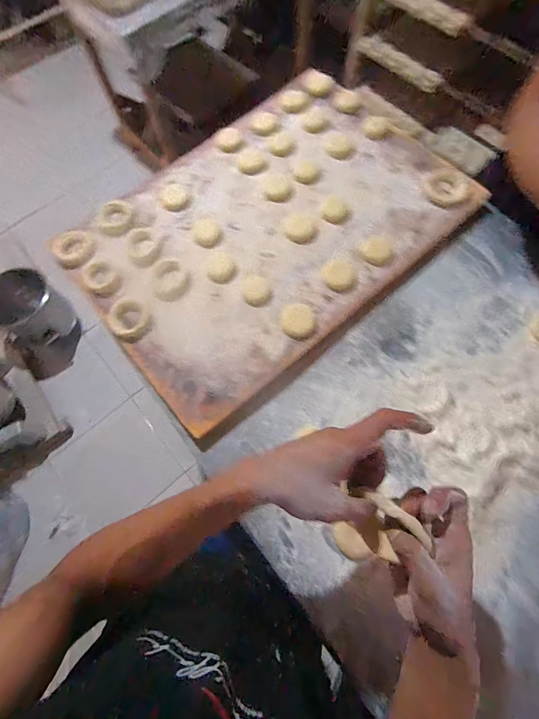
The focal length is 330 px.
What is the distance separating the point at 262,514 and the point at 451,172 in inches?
24.32

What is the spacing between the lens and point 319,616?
1.281 feet

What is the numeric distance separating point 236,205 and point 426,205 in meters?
0.32

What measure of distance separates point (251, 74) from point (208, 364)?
180.8cm

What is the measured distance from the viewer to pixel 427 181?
1.848 ft

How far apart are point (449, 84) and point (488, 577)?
1.76 meters

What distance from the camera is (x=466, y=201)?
0.55m

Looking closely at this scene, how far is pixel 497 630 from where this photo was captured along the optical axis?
378mm

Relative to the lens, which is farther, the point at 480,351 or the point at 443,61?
the point at 443,61

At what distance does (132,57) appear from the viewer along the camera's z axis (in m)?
1.32

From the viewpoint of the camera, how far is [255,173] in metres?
0.59

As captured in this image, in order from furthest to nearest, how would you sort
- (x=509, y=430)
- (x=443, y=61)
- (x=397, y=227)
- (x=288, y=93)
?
(x=443, y=61) > (x=288, y=93) > (x=397, y=227) > (x=509, y=430)

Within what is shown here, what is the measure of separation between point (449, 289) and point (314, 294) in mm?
221

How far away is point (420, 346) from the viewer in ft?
1.66

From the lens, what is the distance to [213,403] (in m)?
0.46

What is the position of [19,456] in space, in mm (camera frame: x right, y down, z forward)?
(-991, 384, 1320)

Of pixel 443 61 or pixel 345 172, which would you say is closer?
pixel 345 172

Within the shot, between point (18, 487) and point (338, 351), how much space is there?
1486 mm

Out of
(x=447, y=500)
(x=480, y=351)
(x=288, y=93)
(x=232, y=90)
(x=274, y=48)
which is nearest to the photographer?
(x=447, y=500)

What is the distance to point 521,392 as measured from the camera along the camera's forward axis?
462 mm

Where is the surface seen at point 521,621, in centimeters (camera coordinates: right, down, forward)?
(28.8, 29.9, 38.0)

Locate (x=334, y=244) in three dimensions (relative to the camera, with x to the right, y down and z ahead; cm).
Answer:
(10.6, -18.6, 54.2)

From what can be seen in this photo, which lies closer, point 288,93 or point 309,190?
point 309,190
